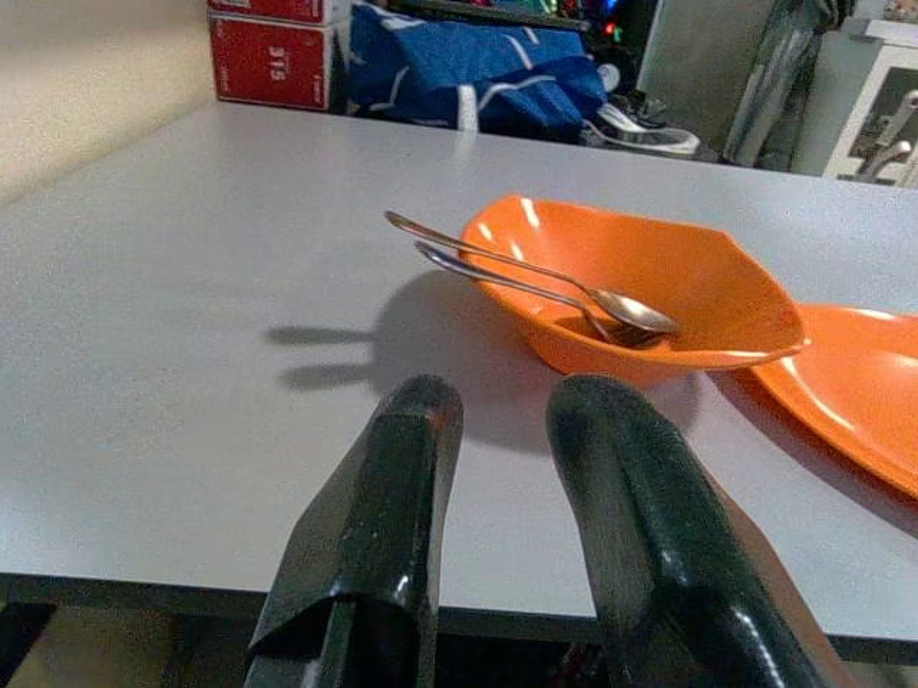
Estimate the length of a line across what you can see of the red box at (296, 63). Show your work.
Physical size ≈ 17.0 cm
Endpoints: (213, 56), (342, 68)
Size in pixels = √((342 − 213)² + (68 − 56)²) = 130 px
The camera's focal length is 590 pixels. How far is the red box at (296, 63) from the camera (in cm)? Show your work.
Distance = focal length × physical size / size in pixels = 590 × 17.0 / 130 = 77.2 cm
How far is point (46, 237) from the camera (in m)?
0.39
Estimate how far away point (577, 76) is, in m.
0.83
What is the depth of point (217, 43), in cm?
77.1
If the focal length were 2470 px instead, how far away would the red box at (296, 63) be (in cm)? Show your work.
Distance = focal length × physical size / size in pixels = 2470 × 17.0 / 130 = 323.0 cm
